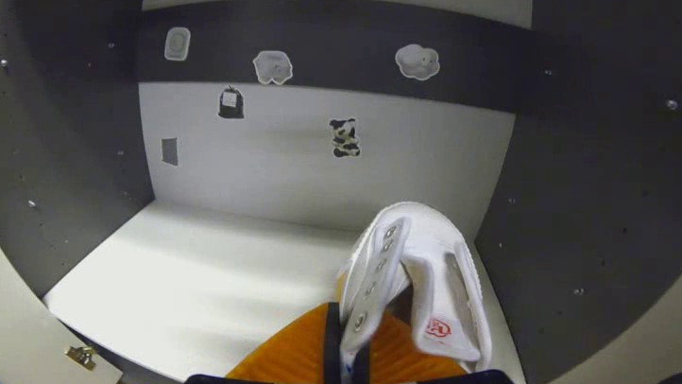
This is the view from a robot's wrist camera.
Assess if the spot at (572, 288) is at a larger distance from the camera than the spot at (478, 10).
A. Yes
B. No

B

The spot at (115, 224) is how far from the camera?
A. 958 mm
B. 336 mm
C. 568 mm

B

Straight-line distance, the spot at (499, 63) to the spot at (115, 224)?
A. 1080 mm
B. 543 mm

B

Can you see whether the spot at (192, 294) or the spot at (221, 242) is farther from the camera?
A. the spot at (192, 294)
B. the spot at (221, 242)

B

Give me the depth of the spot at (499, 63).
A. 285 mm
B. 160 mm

A

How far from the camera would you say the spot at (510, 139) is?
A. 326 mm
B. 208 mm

A

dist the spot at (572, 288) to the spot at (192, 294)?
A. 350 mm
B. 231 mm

A

